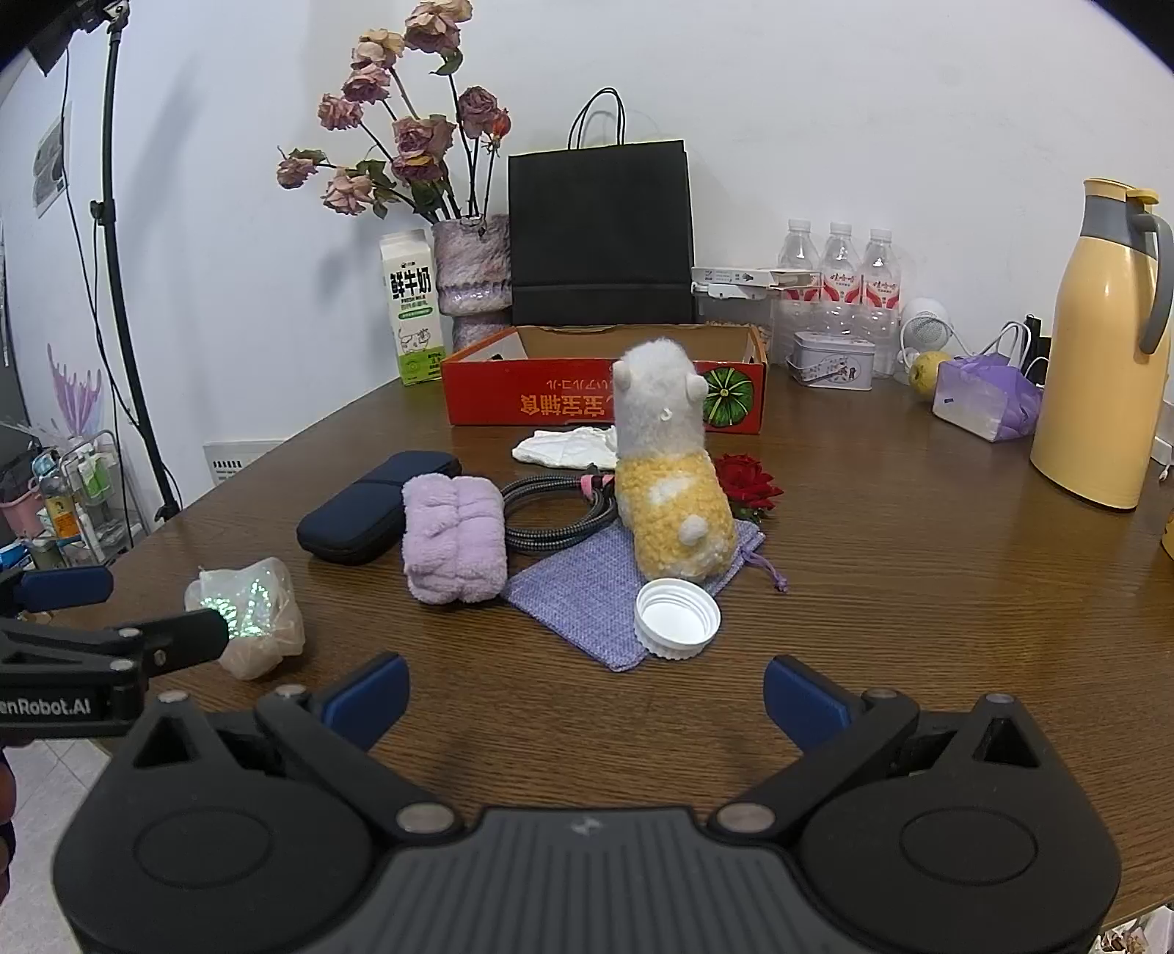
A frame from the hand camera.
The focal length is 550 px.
Which one could be packed into the other's tight-fitting case, the yellow plush toy or the black paper bag at (601, 223)? Answer in JSON. Answer: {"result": "the yellow plush toy"}
If each were laid down on its own shelf, which would need the shorter shelf, the white bottle cap at (679, 617) or the black paper bag at (601, 223)? Answer in JSON. Answer: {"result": "the white bottle cap"}
